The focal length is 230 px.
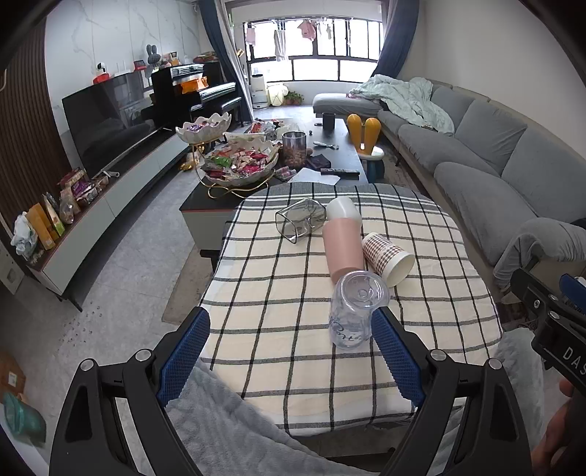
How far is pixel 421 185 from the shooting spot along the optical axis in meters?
1.462

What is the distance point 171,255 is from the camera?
3.792 ft

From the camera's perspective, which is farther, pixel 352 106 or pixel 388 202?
pixel 352 106

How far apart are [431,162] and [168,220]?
174.4cm

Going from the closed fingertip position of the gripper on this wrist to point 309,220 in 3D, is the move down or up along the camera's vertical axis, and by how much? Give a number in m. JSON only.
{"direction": "up", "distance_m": 0.094}

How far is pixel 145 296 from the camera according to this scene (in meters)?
0.965

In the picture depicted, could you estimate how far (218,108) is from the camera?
2.154m

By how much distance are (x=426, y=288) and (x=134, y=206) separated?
193.8 cm

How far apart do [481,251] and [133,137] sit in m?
2.671

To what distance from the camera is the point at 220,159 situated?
0.740 meters

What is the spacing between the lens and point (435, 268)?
395 millimetres

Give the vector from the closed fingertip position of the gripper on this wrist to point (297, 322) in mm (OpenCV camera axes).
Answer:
(12, 83, 215)

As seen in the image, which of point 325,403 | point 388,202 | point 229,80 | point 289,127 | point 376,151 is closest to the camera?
point 325,403

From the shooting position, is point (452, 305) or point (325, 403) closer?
point (325, 403)

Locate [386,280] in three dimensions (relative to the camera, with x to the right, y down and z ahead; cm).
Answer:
(16.2, 5.3, 35.4)

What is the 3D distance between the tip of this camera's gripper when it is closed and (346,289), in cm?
12.6

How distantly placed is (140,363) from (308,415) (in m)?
0.269

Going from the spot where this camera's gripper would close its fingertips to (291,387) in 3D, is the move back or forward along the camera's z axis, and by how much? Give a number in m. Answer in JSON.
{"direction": "forward", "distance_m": 0.141}

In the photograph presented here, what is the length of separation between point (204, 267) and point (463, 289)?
1.062 metres

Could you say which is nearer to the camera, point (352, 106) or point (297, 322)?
point (297, 322)

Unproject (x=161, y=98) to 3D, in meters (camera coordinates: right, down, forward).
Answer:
(-1.355, -1.586, 1.687)

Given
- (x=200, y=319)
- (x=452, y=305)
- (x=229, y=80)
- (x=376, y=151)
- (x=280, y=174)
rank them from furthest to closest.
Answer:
(x=229, y=80), (x=376, y=151), (x=280, y=174), (x=452, y=305), (x=200, y=319)

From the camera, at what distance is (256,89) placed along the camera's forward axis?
372.9cm

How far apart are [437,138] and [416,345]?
1756mm

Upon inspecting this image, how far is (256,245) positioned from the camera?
0.467 m

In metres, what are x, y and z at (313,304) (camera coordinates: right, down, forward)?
(0.038, 0.093, 0.366)

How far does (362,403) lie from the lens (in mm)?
246
